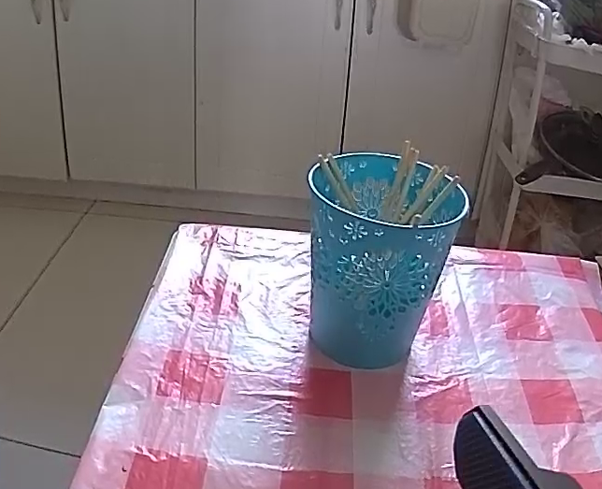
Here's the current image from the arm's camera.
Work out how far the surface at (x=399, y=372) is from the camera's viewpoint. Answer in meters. Around 0.51 m
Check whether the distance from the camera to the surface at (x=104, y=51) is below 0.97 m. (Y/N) N
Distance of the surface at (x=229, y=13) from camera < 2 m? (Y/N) Y
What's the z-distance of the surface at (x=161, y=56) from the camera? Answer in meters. Around 1.32 m
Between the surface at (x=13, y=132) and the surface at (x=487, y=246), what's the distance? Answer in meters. Around 1.29 m
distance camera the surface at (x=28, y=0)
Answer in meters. Around 1.24 m
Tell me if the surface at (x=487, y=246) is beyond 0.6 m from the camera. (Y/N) Y
